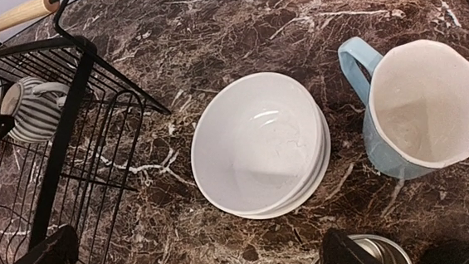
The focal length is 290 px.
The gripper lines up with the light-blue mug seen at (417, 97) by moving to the right.
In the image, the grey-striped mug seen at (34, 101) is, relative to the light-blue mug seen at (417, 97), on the left.
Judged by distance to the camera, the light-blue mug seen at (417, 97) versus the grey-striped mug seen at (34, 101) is closer.
